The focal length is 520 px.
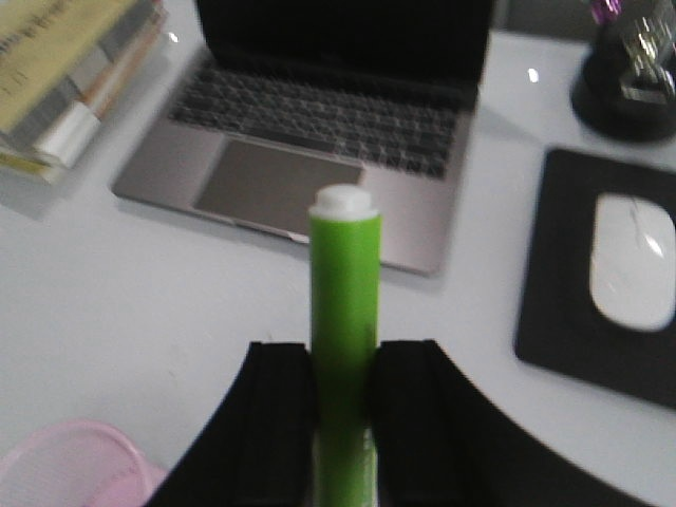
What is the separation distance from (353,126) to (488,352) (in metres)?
0.245

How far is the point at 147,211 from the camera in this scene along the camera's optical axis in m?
0.472

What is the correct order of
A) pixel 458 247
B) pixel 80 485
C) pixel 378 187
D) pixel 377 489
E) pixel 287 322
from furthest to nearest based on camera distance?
pixel 378 187
pixel 458 247
pixel 287 322
pixel 80 485
pixel 377 489

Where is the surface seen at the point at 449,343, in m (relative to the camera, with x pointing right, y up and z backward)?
(0.085, -0.076, -0.386)

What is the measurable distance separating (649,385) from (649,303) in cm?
5.6

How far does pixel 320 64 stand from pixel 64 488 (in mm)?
433

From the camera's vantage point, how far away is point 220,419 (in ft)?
0.285

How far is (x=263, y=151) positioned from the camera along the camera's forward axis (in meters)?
0.491

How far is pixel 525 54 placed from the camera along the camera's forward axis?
549 millimetres

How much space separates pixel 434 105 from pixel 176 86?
0.266m

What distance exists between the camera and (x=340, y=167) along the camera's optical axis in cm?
47.5

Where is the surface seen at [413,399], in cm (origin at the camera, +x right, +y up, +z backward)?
(1.4, -2.9, -9.5)

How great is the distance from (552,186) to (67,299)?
1.379ft

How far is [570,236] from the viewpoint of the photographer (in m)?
0.427

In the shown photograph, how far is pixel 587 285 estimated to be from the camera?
1.318 feet

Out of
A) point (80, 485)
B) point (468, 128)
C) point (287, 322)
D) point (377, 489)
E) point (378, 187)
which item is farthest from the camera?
point (468, 128)

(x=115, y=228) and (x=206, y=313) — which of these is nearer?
(x=206, y=313)

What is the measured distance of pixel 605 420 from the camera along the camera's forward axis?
13.78 inches

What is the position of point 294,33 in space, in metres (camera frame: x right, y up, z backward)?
(-0.042, 0.213, -0.536)

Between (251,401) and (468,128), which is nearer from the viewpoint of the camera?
(251,401)

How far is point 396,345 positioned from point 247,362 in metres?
0.032

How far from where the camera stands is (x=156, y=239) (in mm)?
454

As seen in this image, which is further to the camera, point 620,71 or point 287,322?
point 620,71
